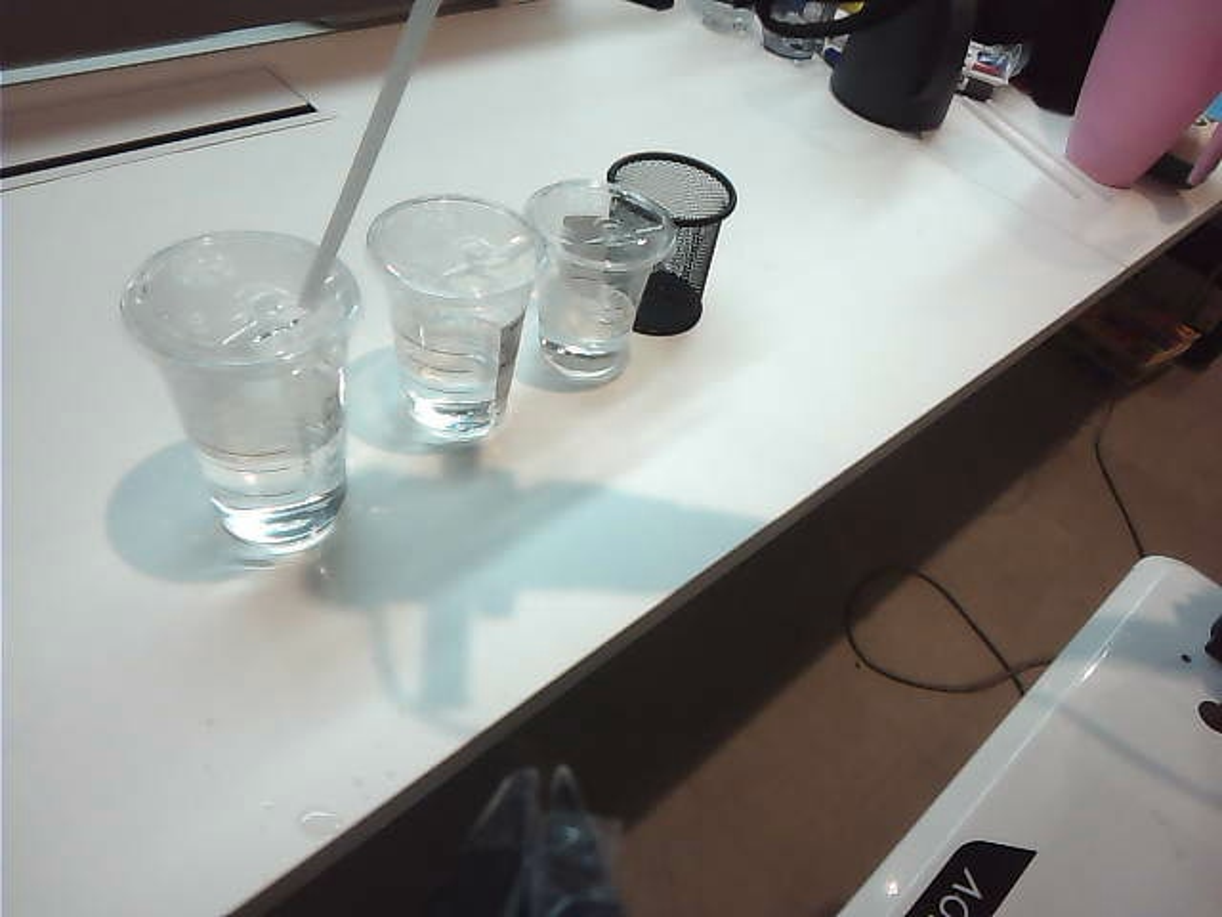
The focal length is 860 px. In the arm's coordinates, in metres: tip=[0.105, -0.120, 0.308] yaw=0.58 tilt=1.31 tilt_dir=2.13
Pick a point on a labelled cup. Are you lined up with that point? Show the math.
Labelled cup: pixel (249, 354)
Spot straight below the gripper: below the picture
Gap right in the picture ≈ -0.136 m
Gap up in the picture ≈ 0.247 m
Picture right, in the arm's axes = (cos(yaw), sin(yaw)) = (cos(0.58), sin(0.58)) = (0.836, 0.548)
Picture up, in the arm's axes = (-sin(yaw), cos(yaw)) = (-0.548, 0.836)
Move = gap right × picture right + gap up × picture up = -0.136 × (0.836, 0.548) + 0.247 × (-0.548, 0.836) = (-0.249, 0.132) m
New position = tip + move = (0.105, -0.120) + (-0.249, 0.132) = (-0.144, 0.012) m
Distance to move = √((-0.249)² + 0.132²) = 0.282 m
Lined up (within 0.02 m)? 0.282 ≥ 0.02, so no
